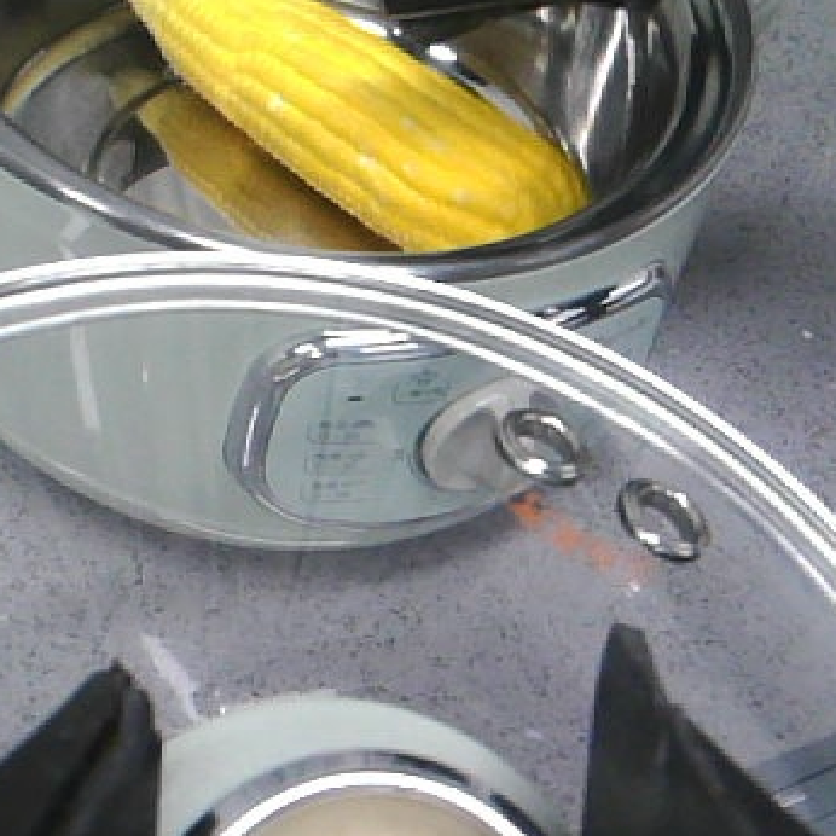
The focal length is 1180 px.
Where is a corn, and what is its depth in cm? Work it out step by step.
Position in the image: (385, 134)
Endpoints: (298, 174), (383, 40)
Size in pixels = √((383 − 298)² + (174 − 40)²) = 159 px
Actual size ≈ 4.8 cm
Depth = focal length × actual size ÷ size in pixels = 1180 × 4.8 ÷ 159 = 35.6 cm
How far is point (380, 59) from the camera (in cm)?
35.9
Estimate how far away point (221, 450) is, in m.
0.30
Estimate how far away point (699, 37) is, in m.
0.33
